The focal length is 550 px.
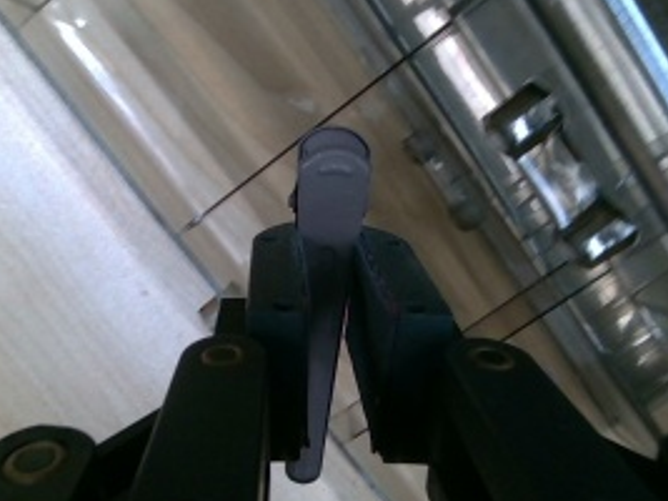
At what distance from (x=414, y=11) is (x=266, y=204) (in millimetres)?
80

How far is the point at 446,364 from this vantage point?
73 mm

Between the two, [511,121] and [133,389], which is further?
[133,389]

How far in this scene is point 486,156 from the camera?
193 mm

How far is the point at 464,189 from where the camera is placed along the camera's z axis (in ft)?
0.63

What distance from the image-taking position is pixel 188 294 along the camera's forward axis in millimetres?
190

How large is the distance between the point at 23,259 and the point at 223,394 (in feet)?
0.51

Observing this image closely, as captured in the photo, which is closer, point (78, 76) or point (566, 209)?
point (566, 209)

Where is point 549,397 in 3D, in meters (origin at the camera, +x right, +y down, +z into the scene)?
(0.025, 0.017, 0.066)

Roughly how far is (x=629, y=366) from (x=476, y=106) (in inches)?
4.32

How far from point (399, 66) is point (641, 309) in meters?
0.12

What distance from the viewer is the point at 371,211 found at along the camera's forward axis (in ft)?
0.63

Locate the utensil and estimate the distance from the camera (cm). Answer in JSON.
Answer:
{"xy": [331, 184], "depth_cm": 8.7}

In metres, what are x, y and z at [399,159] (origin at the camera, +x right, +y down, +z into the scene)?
(0.022, -0.031, 0.190)

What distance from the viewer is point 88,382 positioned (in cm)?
19.1

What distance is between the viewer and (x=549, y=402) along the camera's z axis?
65 millimetres

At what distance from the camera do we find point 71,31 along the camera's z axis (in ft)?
0.57
